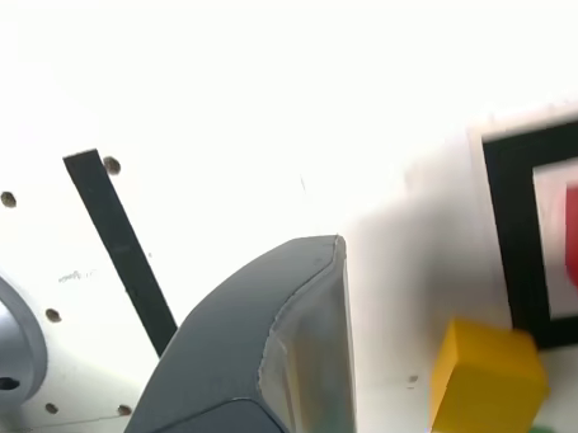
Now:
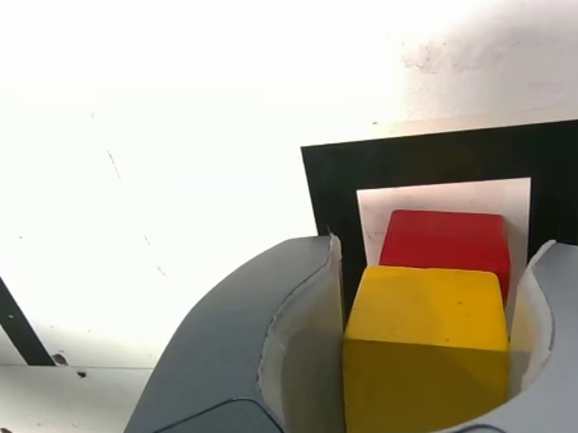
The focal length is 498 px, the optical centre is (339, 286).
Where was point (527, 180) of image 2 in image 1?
out of view
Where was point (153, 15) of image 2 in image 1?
[354, 45]
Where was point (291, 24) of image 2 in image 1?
[478, 35]
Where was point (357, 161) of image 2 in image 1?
[534, 146]
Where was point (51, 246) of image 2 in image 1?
[229, 274]
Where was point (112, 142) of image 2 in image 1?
[304, 163]
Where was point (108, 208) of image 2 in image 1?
[292, 227]
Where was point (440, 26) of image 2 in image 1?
out of view
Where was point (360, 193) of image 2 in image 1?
[536, 175]
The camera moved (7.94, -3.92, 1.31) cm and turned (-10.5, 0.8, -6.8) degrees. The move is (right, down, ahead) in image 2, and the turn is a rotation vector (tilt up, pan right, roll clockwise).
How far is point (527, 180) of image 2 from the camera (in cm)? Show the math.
Same point in image 1: out of view, so can't triangulate
Depth ≈ 17.0 cm
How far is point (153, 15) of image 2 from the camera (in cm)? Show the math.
Same point in image 1: (354, 45)
Lens distortion: small
Corrected for the turn = (354, 45) rotated by (10.5, -0.8, 6.8) degrees = (386, -76)
Parallax in x = 386 - 153 = 233 px
Pixels from centre = 386 - 339 = 47 px
Depth = (focal length · move right - pixels from centre · move ahead) / parallax = (498 · 7.94 - 47 · 1.31) / 233 = (3954.12 - 61.57) / 233 = 3892.55 / 233 = 16.7 cm
